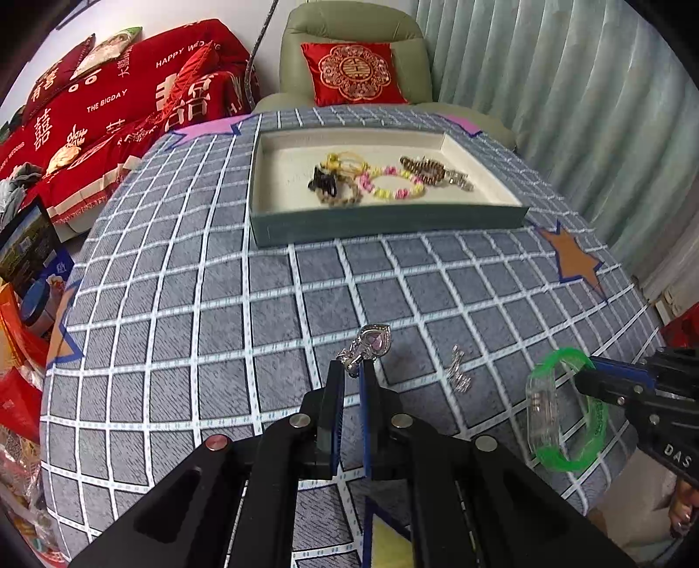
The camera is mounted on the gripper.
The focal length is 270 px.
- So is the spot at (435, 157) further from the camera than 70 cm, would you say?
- nope
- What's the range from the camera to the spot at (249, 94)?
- 71.2 cm
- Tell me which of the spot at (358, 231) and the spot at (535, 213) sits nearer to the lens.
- the spot at (358, 231)
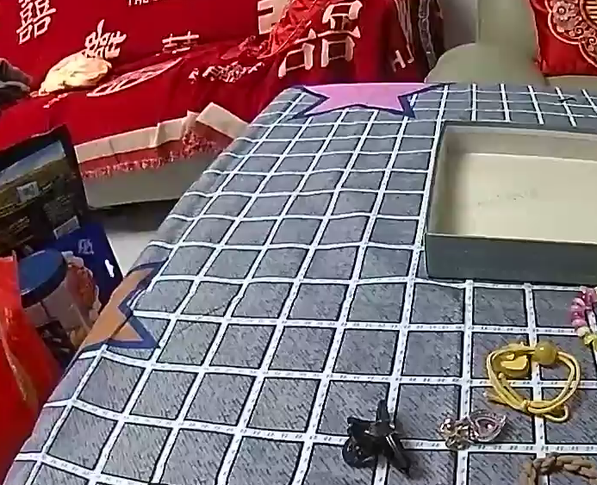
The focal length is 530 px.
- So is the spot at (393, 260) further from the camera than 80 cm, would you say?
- nope
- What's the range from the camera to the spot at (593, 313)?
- 29.8 cm
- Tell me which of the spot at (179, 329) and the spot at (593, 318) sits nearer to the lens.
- the spot at (593, 318)
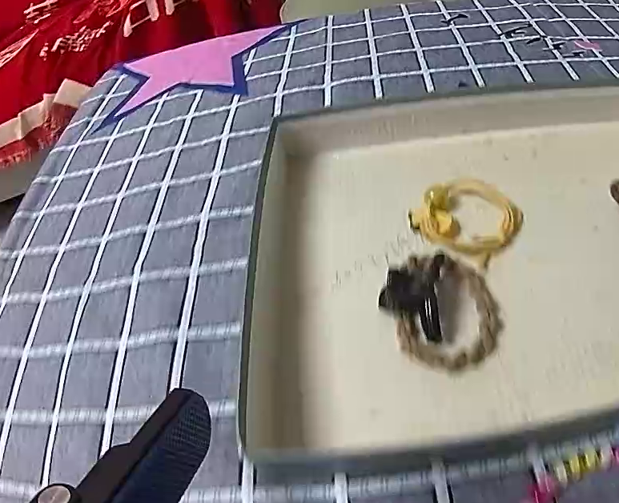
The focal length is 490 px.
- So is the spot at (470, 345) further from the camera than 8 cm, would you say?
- yep
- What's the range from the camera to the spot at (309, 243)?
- 27.1 cm
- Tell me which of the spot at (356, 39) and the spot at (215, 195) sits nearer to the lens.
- the spot at (215, 195)
